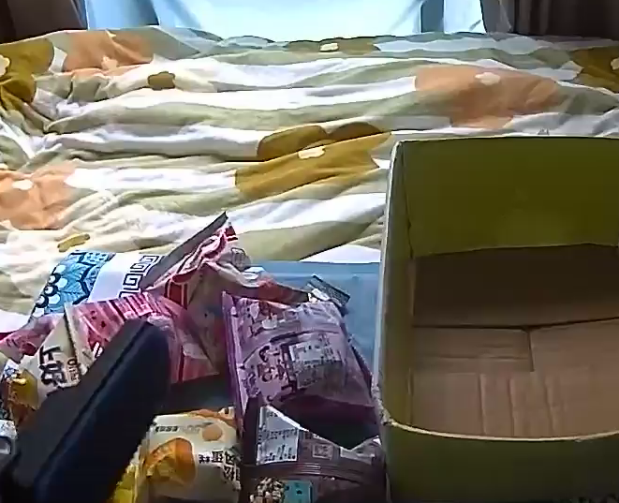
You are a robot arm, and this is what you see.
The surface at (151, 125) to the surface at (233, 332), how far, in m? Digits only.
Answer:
0.809
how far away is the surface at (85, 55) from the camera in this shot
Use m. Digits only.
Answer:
1.343
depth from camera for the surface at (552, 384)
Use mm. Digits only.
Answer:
449
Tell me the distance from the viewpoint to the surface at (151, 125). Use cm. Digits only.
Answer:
116.5
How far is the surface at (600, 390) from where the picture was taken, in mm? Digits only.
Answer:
433
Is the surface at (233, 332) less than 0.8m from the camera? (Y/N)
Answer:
Y.
